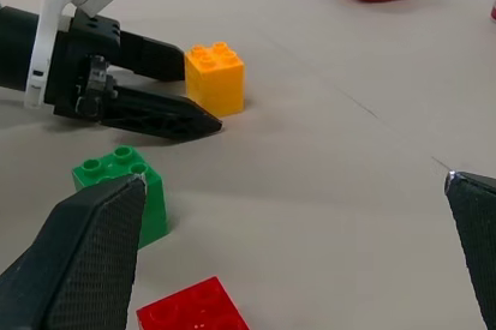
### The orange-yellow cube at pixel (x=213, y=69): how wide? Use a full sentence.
The orange-yellow cube at pixel (x=213, y=69) measures 39 mm across.

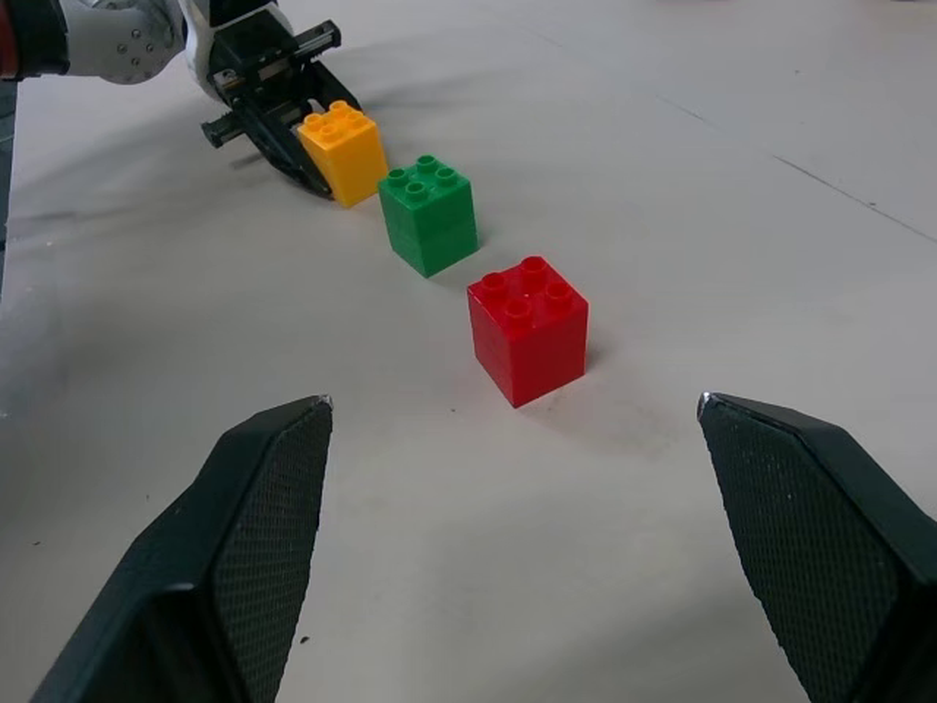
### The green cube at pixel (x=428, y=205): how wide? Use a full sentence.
The green cube at pixel (x=428, y=205) measures 41 mm across.

